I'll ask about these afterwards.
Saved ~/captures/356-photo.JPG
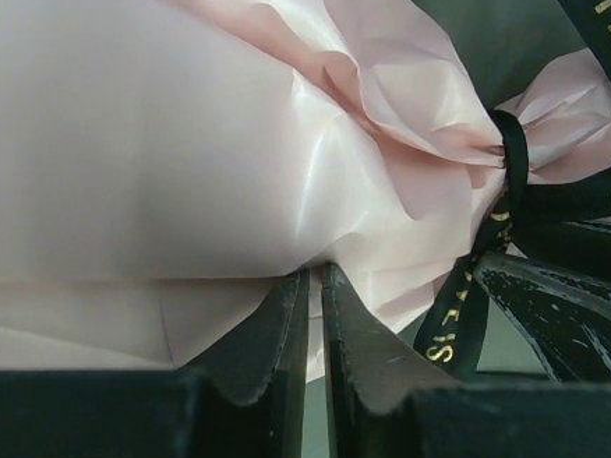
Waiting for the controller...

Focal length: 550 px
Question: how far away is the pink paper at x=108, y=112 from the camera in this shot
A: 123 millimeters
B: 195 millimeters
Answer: A

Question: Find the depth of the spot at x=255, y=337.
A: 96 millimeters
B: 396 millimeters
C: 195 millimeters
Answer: A

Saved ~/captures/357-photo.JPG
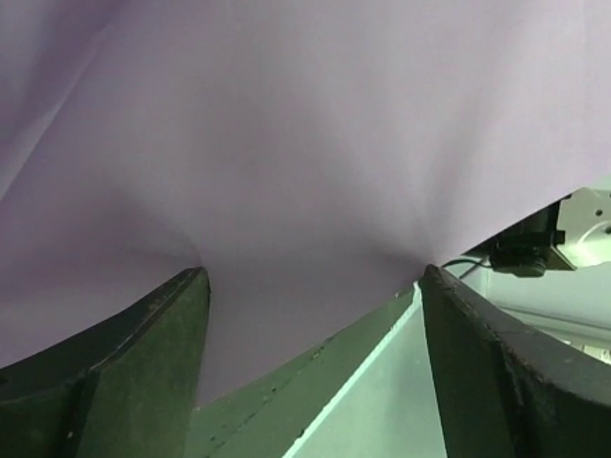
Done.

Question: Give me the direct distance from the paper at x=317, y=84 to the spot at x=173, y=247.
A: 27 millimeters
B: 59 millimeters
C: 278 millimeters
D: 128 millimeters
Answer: B

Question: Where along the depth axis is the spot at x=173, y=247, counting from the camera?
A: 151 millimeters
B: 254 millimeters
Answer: A

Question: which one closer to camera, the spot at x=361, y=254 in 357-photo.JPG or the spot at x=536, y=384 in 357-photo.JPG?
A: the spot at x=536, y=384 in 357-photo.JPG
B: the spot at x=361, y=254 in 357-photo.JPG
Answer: A

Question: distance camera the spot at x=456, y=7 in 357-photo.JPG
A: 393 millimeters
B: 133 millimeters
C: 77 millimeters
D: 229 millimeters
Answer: B

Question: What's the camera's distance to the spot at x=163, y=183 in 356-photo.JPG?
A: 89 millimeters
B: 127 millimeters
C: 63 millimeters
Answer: B

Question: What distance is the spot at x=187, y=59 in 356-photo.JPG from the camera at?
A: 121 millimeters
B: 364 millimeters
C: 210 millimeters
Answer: A

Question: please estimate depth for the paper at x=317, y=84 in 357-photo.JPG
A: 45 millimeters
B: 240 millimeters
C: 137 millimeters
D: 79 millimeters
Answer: C

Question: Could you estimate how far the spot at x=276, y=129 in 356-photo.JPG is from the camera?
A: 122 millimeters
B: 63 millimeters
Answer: A

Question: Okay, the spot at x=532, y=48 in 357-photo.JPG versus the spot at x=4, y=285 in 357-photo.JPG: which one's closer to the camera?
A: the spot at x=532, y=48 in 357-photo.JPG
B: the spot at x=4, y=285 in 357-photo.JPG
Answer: A

